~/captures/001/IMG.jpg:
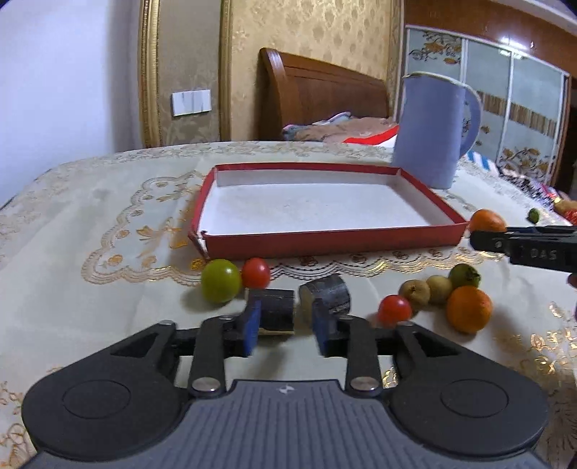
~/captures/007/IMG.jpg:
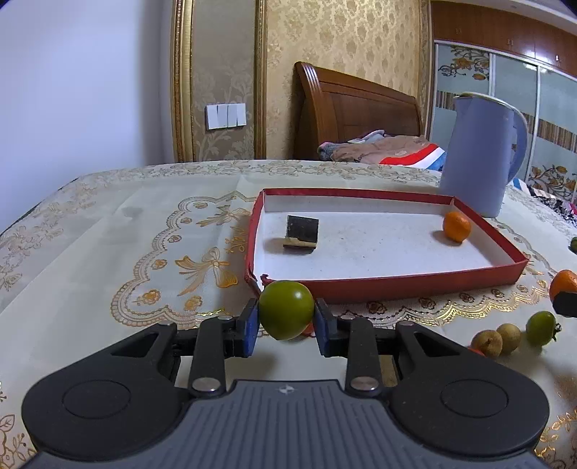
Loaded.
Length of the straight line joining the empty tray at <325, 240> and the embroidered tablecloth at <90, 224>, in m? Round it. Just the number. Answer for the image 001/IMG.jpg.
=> 0.31
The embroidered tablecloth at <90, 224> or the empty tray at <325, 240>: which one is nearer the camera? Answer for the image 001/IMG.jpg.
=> empty tray
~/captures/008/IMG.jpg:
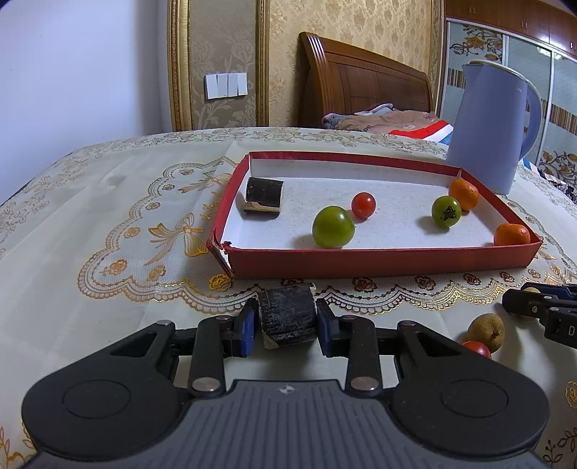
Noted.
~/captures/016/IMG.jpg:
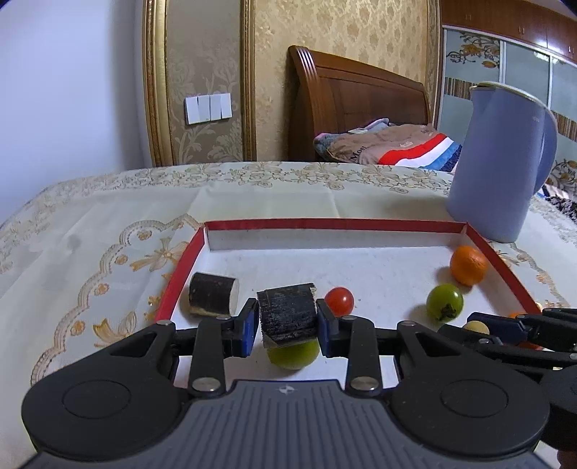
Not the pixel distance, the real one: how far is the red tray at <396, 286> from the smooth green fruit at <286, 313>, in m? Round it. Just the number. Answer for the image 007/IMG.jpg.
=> 0.12
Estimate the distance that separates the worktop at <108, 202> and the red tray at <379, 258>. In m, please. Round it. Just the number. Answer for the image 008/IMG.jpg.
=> 0.32
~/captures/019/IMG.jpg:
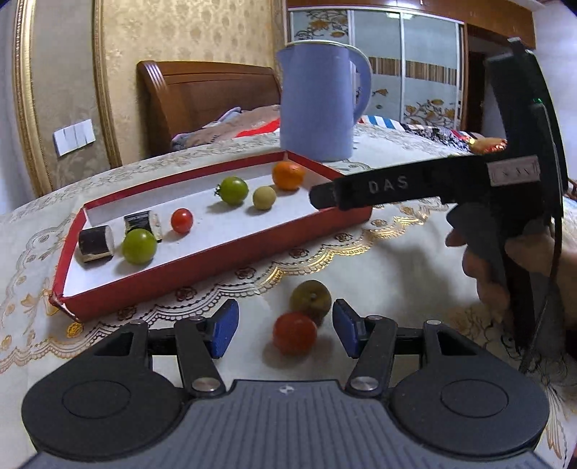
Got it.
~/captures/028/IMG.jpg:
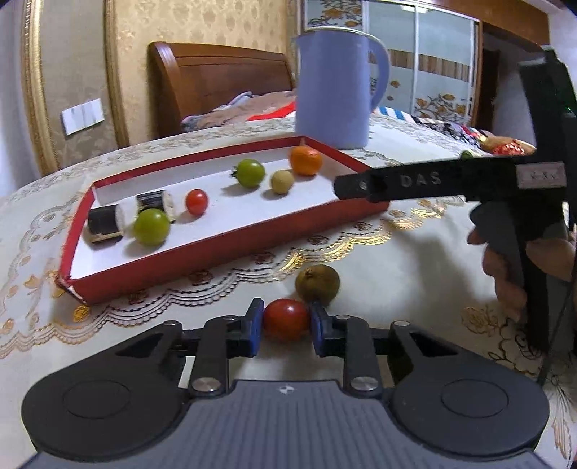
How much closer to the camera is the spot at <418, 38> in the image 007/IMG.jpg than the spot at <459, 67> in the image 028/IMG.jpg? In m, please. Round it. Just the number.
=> 0.40
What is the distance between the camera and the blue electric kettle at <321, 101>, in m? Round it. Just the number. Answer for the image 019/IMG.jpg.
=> 0.44
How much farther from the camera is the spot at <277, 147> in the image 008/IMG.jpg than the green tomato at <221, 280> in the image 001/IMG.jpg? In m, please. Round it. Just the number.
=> 0.26
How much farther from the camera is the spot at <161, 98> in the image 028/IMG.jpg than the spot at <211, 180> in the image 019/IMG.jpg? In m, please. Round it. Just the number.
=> 0.66
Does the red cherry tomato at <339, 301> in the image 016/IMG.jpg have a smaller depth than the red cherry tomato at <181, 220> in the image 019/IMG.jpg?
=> Yes.
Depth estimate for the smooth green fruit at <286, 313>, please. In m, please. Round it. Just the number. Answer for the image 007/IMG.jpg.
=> 0.13
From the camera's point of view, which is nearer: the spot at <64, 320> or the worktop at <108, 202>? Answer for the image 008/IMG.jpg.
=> spot at <64, 320>
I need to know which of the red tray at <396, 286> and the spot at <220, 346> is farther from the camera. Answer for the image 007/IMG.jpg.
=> red tray at <396, 286>
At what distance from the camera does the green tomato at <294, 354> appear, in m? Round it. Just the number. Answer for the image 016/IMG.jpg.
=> 0.15
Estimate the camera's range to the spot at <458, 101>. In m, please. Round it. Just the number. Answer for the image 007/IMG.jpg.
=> 0.39
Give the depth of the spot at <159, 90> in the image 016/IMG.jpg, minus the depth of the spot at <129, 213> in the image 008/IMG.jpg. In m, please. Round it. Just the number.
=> 0.38
